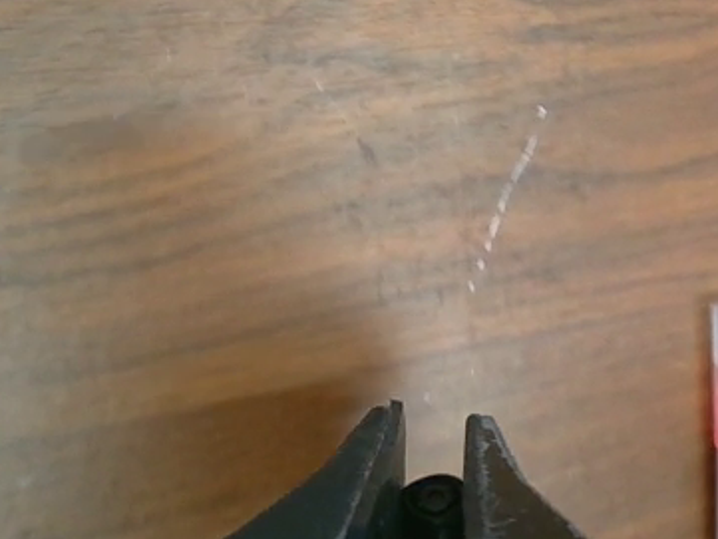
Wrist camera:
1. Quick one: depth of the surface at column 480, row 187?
That's 0.175 m.
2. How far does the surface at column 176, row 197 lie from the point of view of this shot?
The surface at column 176, row 197 sits about 0.162 m away.
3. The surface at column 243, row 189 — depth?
Close to 0.164 m.
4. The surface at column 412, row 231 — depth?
About 0.173 m from the camera.
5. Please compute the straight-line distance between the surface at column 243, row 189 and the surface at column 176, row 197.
They're about 0.013 m apart.
